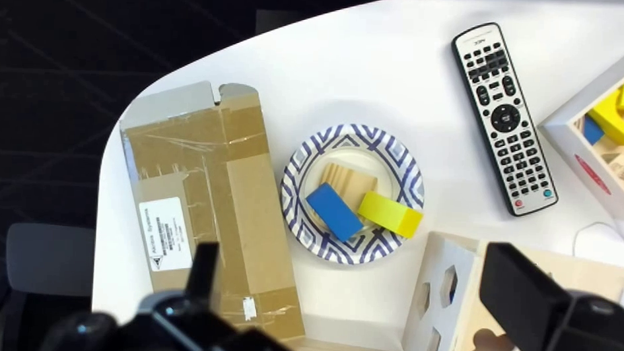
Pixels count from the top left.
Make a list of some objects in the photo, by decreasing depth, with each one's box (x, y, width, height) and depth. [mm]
- yellow wooden block: [320, 162, 57, 50], 547 mm
- patterned paper plate: [281, 124, 143, 141], 534 mm
- blue wooden block: [306, 183, 57, 58], 522 mm
- remote control: [452, 23, 106, 193], 520 mm
- blue wooden block: [583, 115, 22, 29], 515 mm
- cardboard box: [120, 82, 184, 258], 502 mm
- yellow wooden block: [358, 192, 65, 46], 493 mm

